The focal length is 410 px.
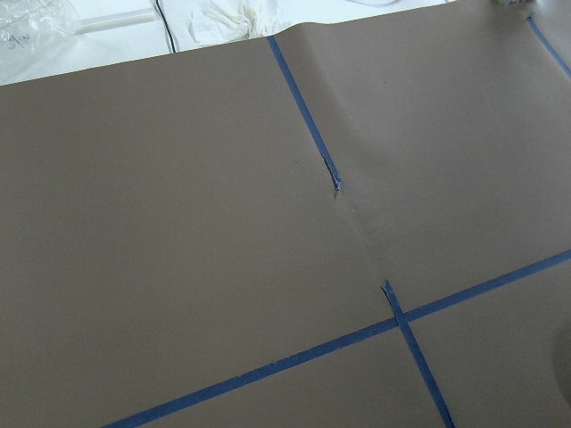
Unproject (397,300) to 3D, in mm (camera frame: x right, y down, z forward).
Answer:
(113, 86, 421)

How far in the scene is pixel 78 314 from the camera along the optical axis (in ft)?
1.258

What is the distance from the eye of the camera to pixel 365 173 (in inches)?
18.92

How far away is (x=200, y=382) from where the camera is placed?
371 mm

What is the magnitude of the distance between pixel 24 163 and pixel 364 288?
38.1 cm

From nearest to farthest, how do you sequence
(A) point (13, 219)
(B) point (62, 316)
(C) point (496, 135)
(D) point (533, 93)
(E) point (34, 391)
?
1. (E) point (34, 391)
2. (B) point (62, 316)
3. (A) point (13, 219)
4. (C) point (496, 135)
5. (D) point (533, 93)

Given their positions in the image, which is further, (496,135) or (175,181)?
(496,135)

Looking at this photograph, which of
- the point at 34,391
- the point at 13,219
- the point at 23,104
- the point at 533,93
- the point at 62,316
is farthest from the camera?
the point at 533,93

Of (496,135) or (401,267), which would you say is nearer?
(401,267)

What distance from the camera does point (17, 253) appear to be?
1.313ft

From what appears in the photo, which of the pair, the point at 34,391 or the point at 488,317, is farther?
the point at 488,317

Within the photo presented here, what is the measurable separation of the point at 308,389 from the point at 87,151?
0.338 meters

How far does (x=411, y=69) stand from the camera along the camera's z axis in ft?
1.826

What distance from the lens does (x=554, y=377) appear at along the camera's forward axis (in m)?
0.405

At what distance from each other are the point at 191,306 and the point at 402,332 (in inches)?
8.18

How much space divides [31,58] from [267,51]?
1.163 feet

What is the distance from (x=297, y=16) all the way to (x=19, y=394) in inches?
25.75

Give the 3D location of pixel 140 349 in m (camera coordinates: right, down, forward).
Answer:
(-0.132, 0.121, 0.377)

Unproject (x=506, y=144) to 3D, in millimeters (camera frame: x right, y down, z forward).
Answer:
(276, -91, 520)

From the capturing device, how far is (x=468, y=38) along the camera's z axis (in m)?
0.594

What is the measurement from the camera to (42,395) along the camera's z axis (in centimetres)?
35.3

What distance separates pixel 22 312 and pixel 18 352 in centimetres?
3.6

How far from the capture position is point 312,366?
1.266ft
